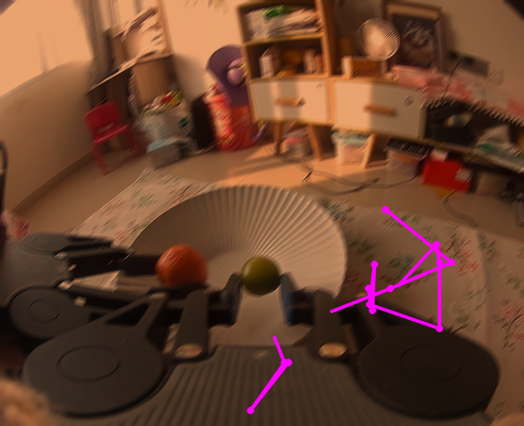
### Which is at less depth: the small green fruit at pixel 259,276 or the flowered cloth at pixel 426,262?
small green fruit

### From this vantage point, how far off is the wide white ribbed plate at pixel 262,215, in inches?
10

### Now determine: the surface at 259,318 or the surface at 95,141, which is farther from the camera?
surface at 95,141

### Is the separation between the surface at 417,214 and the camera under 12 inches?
No.

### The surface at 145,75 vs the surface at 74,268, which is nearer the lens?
surface at 74,268

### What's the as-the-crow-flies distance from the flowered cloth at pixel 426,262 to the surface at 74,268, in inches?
12

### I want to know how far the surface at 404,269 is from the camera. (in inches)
8

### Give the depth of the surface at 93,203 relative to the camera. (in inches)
47

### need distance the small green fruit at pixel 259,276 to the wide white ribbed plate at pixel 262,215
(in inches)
5

